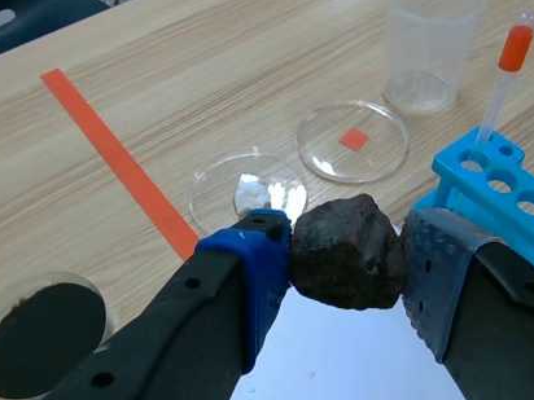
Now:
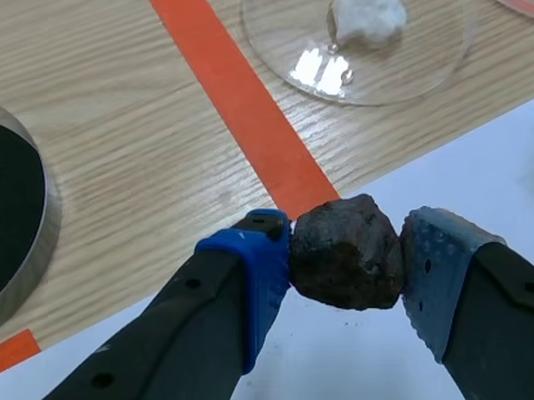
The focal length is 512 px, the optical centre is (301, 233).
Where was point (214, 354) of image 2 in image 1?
on the gripper
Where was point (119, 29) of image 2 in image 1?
[129, 226]
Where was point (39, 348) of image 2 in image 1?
hidden
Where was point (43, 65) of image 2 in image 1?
[94, 251]
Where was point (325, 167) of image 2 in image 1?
hidden
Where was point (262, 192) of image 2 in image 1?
hidden
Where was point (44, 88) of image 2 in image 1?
[96, 263]
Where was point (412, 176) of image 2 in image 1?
hidden
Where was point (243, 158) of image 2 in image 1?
hidden
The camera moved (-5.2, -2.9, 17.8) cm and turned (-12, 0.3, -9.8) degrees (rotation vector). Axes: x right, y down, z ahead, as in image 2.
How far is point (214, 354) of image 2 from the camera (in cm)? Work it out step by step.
Same point in image 1: it moves with the camera, so can't triangulate
Estimated depth: about 9.9 cm
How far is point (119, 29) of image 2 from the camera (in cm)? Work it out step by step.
Same point in image 1: (129, 226)
Lens distortion: small
Without the rotation = (129, 226) rotated by (12, -0.3, 9.8) degrees = (134, 86)
Shift in y = 86 - 29 = 57 px
Pixels from centre = 86 - 233 = -147 px
Depth = (focal length * move down - pixels from centre * move ahead) / shift = (512 * (-2.9) - (-147) * 17.8) / 57 = (-1484.8 - (-2616.6)) / 57 = 1131.8 / 57 = 19.9 cm
